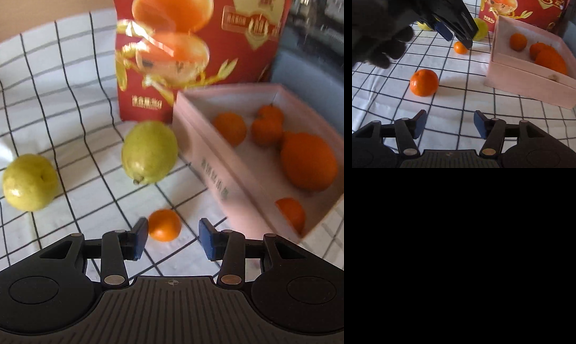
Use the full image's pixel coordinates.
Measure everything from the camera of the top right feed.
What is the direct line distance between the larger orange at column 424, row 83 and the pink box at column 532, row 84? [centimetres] Approx. 16.5 centimetres.
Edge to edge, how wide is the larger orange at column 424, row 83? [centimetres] Approx. 4.3 centimetres.
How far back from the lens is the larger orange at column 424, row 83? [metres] Approx. 0.183 metres.
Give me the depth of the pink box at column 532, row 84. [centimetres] Approx. 18.1 centimetres.
